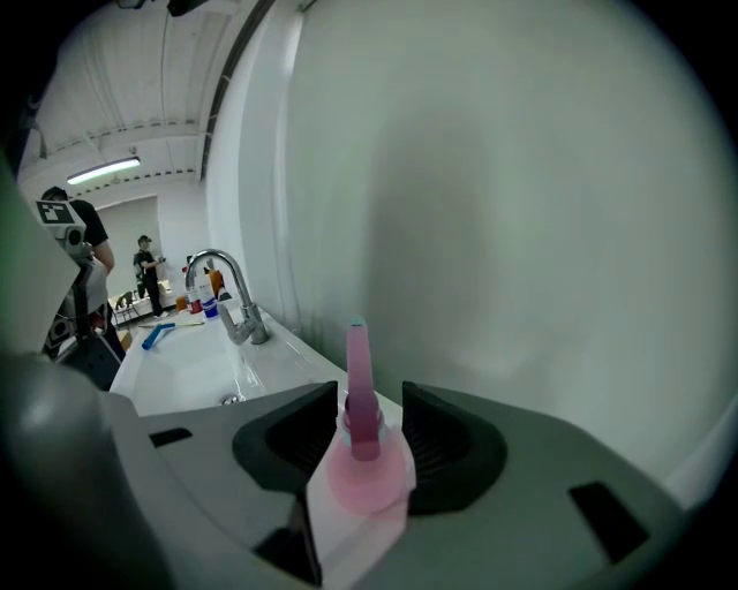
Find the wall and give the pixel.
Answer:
(519, 173)

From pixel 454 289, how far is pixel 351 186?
0.344m

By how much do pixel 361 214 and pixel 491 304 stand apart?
337 mm

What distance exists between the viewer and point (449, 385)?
1.152ft

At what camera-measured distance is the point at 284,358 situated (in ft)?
1.201

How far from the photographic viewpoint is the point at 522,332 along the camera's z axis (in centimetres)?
23.1

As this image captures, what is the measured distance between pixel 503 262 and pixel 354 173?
0.376 m

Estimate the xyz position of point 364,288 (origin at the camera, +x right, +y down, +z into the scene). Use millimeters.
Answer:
(-13, -16, 454)

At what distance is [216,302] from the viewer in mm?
585

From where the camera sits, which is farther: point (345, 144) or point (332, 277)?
point (332, 277)

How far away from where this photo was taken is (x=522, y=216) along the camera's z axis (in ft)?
0.641

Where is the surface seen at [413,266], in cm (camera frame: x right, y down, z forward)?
(8.8, -5.7, 34.5)

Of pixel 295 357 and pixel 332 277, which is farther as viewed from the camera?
pixel 332 277

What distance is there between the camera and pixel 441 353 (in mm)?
349

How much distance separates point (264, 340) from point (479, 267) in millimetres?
522

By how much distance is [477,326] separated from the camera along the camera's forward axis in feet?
0.933

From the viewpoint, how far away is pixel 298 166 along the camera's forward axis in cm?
51.7

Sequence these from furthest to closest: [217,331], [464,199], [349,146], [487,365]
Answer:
[217,331]
[349,146]
[487,365]
[464,199]
